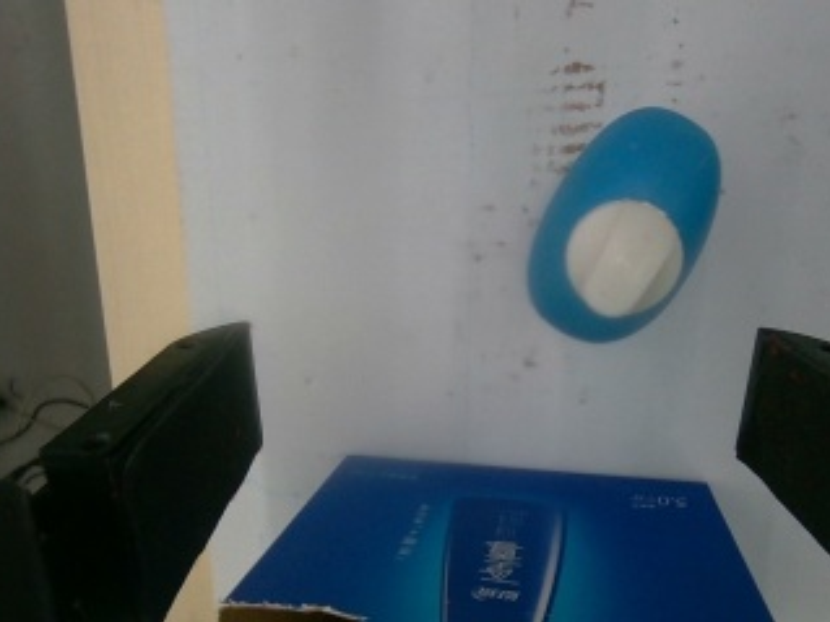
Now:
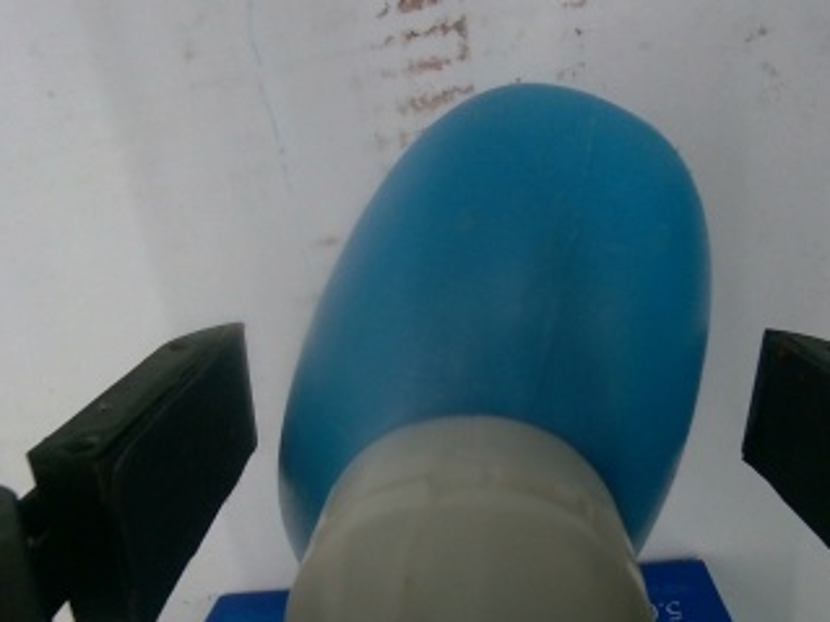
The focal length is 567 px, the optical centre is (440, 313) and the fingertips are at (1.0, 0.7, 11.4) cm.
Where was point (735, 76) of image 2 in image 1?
[770, 141]
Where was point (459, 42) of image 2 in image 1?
[597, 96]
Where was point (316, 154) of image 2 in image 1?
[493, 151]
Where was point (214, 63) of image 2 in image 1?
[442, 87]
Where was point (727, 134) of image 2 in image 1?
[761, 177]
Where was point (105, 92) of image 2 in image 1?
[368, 93]
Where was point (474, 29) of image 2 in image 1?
[609, 90]
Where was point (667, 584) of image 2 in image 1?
[678, 489]
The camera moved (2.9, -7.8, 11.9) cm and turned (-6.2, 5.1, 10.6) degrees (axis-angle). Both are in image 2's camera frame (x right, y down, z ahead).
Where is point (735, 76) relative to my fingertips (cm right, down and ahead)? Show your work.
Same point in image 1: (770, 141)
Lens distortion: small
With the camera's turn undone = (770, 141) rotated by (6.2, -5.1, -10.6) degrees = (677, 27)
Disparity in x = 677 - 735 = -58 px
Pixels from centre = 677 - 440 = 237 px
Depth = (focal length · move right - pixels from centre · move ahead) / disparity = (567 · 2.9 - 237 · 11.9) / (-58) = (1644.3 - 2820.3) / (-58) = -1176 / (-58) = 20.3 cm
Right of the camera ≈ 10.7 cm
Down from the camera ≈ -8.6 cm
From the fingertips = (right, down, depth) - fingertips = (10.7, -8.6, 20.3) - (1.0, 0.7, 11.4) = (9.7, -9.3, 8.9) cm
Is that point where the fingertips would close? no
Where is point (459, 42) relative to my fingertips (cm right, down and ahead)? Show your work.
Same point in image 1: (597, 96)
Lens distortion: small
With the camera's turn undone = (597, 96) rotated by (6.2, -5.1, -10.6) degrees = (501, 5)
Disparity in x = 501 - 459 = 42 px
Pixels from centre = 501 - 440 = 61 px
Depth = (focal length · move right - pixels from centre · move ahead) / disparity = (567 · 2.9 - 61 · 11.9) / 42 = (1644.3 - 725.9) / 42 = 918.4 / 42 = 21.9 cm
Right of the camera = (x - centre x) · depth / focal length = (459 - 440) · 21.9 / 567 = 0.7 cm
Down from the camera = (y - centre y) · depth / focal length = (42 - 313) · 21.9 / 567 = -10.5 cm
From the fingertips = (right, down, depth) - fingertips = (0.7, -10.5, 21.9) - (1.0, 0.7, 11.4) = (-0.3, -11.2, 10.5) cm
Is that point where the fingertips would close? no
